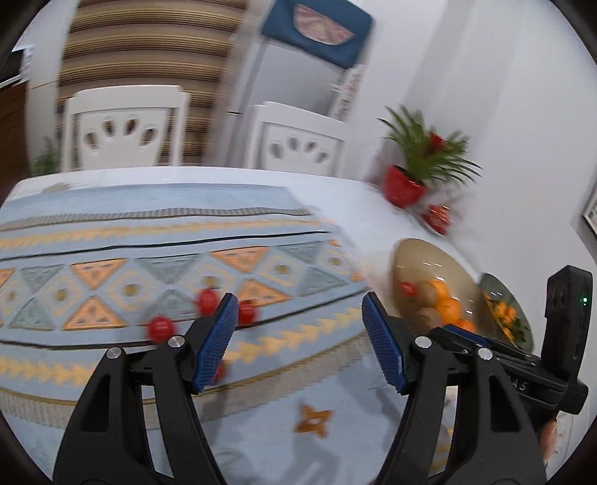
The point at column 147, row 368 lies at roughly 6.0 cm from the camera.
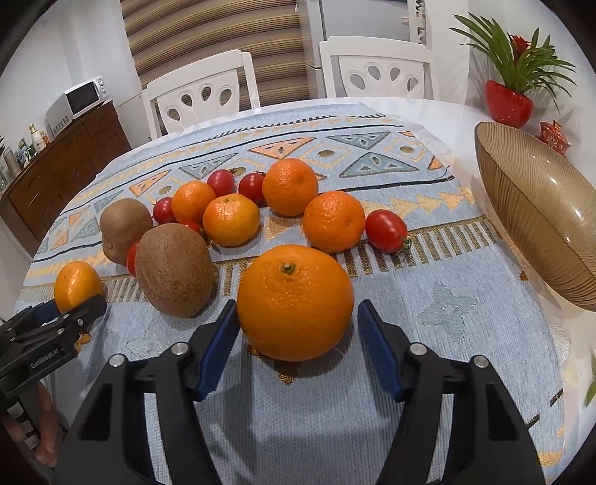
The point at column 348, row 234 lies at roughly 13.9 cm from the camera.
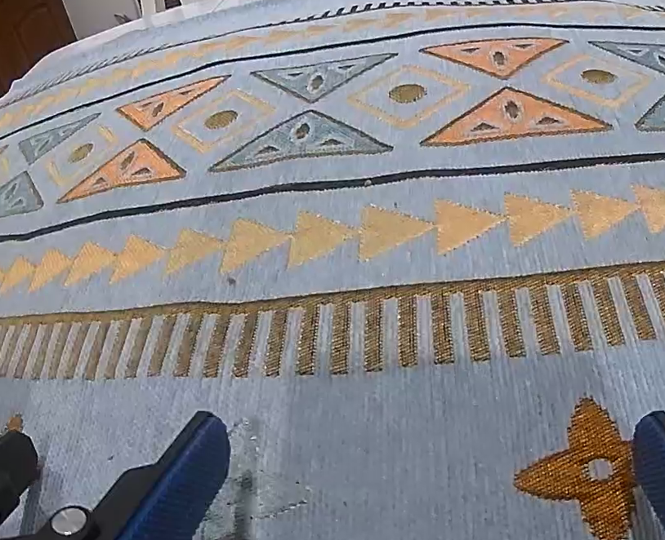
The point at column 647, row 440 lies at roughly 9.3 cm from the camera.
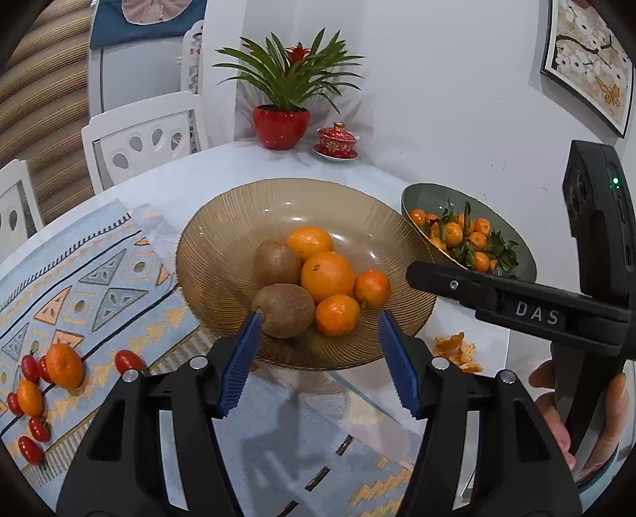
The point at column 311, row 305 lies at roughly 22.7 cm from the camera.
